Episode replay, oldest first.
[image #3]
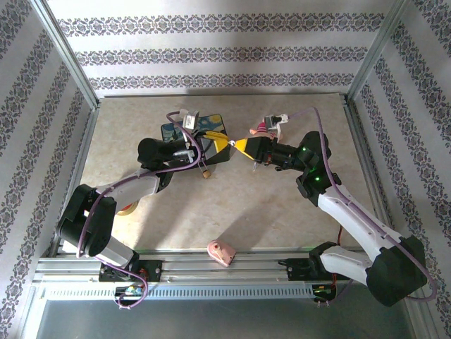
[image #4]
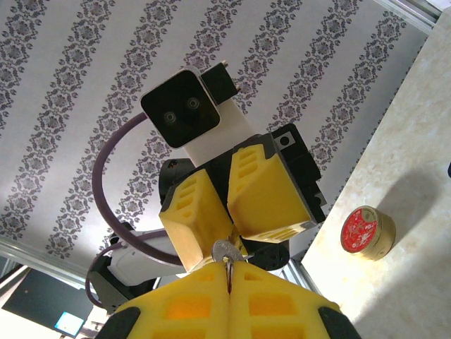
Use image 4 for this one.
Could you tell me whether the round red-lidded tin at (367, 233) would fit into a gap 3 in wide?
No

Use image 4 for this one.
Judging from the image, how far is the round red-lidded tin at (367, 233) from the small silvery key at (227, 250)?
About 18.9 in

